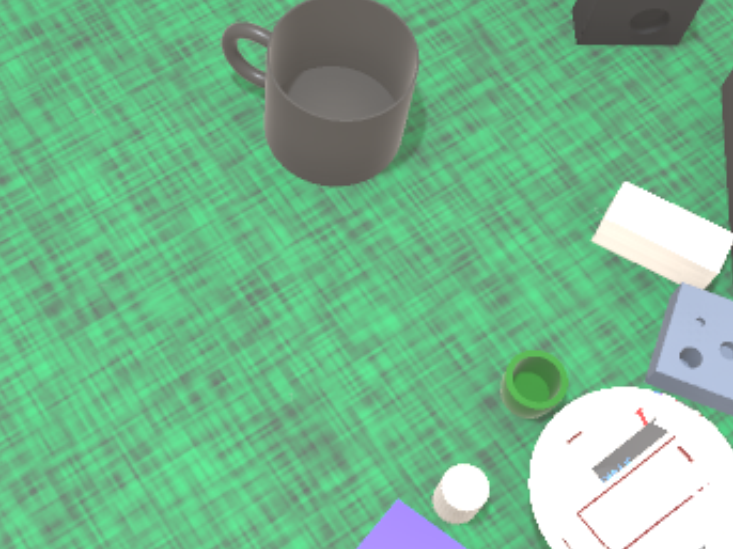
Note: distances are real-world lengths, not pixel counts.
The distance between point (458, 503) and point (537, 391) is 0.099 metres.
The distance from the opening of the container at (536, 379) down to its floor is 0.022 metres.
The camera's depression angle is 64 deg.
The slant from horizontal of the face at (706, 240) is 0 deg.
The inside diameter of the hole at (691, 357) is 0.014 metres.
